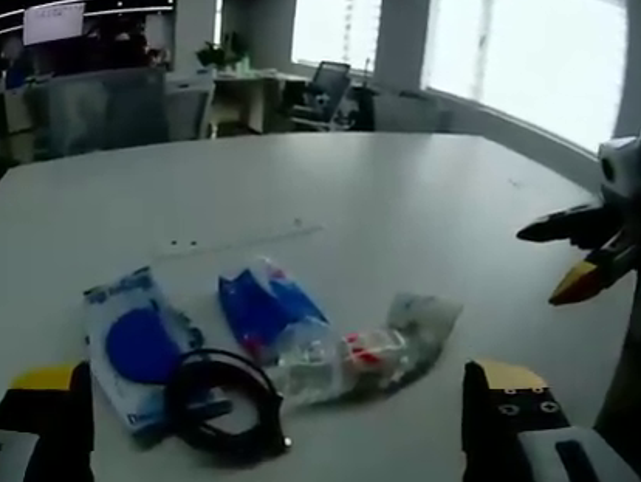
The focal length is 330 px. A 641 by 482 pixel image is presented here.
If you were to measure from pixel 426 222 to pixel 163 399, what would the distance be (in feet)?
1.723

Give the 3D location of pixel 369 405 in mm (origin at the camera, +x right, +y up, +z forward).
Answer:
(52, -169, 305)

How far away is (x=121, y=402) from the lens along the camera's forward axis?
264mm

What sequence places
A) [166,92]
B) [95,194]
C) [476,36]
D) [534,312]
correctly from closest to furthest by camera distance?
[534,312] → [95,194] → [166,92] → [476,36]

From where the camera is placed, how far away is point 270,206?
0.607 meters

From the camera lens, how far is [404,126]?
7.673 feet

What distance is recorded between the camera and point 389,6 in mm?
2420

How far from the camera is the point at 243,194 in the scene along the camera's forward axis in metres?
0.639

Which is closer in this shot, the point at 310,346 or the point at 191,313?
the point at 310,346

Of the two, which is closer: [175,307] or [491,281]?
[175,307]

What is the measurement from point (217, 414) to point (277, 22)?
5.105 meters

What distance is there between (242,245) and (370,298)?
0.700ft

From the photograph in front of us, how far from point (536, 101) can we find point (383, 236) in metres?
1.945

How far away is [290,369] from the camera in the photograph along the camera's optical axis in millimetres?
319

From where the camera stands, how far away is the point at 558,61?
4.683ft

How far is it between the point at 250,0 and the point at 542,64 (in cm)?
498.1

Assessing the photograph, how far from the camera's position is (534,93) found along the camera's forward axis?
1.668m

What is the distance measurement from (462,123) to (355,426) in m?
2.383

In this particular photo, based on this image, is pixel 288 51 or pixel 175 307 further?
pixel 288 51

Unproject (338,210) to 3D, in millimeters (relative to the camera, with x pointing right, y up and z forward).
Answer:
(33, 58, 617)

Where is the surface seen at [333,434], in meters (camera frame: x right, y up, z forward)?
(0.016, -0.186, 0.277)

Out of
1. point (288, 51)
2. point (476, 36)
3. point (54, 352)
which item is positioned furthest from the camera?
point (288, 51)

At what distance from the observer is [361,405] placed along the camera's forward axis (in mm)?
305
